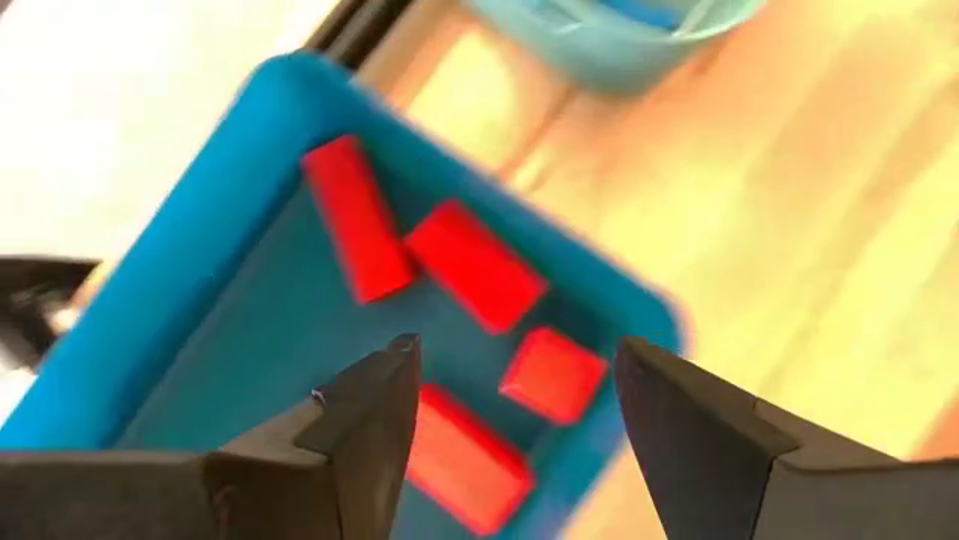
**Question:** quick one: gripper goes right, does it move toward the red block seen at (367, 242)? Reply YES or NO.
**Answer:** NO

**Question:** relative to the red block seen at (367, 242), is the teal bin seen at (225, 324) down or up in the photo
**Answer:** down

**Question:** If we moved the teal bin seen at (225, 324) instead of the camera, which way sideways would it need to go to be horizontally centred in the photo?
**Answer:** right

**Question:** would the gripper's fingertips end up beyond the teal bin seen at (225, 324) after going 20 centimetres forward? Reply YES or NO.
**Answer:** YES

